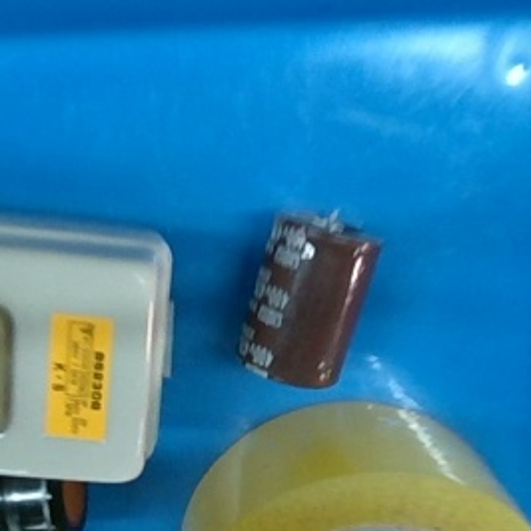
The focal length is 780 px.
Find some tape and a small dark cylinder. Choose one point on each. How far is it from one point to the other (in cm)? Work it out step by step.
Tape: pixel (348, 498), depth ≈ 19.6 cm
Small dark cylinder: pixel (308, 300), depth ≈ 20.4 cm
Difference in the image plane ≈ 5.1 cm
Depth difference = 20.4 - 19.6 = 0.8 cm
Straight-line distance = √(difference in the image plane² + depth difference²) = √(5.1² + 0.8²) = 5.2 cm
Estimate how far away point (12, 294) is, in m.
0.17
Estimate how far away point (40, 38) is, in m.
0.21
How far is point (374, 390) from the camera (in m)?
0.24
